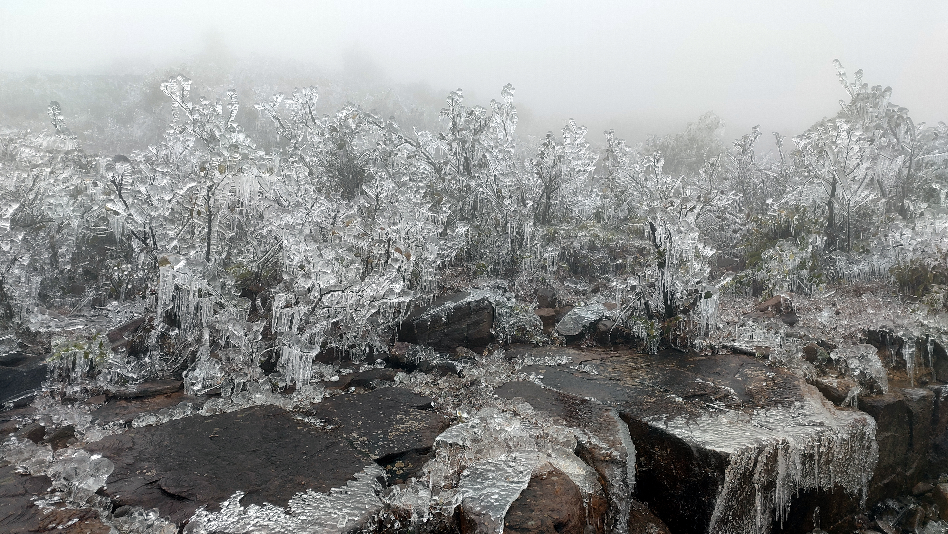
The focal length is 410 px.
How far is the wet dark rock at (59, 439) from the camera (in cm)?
338.3
